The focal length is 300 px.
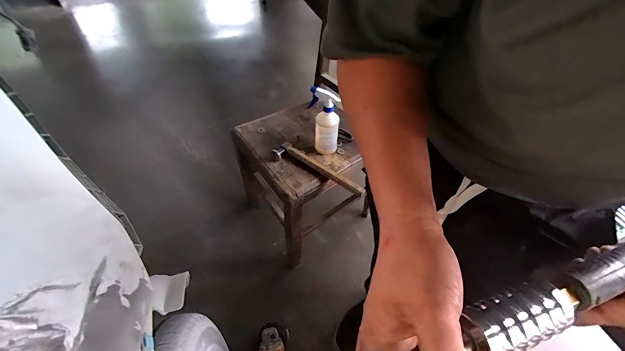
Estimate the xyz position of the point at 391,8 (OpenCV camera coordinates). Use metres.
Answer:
(0.063, -0.132, 0.237)

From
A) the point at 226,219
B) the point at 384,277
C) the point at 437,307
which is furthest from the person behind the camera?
the point at 226,219

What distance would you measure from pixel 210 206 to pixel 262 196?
0.830 ft

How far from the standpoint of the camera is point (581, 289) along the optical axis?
0.918 ft

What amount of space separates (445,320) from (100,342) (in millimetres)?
267

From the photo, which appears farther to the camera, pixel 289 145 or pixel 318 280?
pixel 318 280

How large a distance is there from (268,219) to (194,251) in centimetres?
33.2

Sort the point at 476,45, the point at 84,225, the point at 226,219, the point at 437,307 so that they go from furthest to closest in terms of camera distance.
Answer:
1. the point at 226,219
2. the point at 84,225
3. the point at 476,45
4. the point at 437,307

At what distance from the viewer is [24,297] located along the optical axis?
0.208 metres

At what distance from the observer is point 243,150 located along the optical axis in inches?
47.09

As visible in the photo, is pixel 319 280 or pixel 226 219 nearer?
pixel 319 280

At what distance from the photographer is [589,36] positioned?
167mm

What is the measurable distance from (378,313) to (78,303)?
234 millimetres

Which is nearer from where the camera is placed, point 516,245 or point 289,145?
point 516,245

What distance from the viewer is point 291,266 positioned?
1.221 metres

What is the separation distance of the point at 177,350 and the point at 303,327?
63.3cm

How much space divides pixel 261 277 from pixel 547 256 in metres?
0.968

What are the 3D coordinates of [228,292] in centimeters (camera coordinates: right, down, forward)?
(-31.9, 44.6, 114.4)

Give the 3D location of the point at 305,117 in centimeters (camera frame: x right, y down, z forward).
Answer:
(-2.4, -21.4, 110.5)

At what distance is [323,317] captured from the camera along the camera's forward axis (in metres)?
1.057

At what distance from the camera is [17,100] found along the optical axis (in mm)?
404

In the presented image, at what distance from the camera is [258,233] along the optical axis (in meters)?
1.326

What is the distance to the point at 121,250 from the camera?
12.96 inches
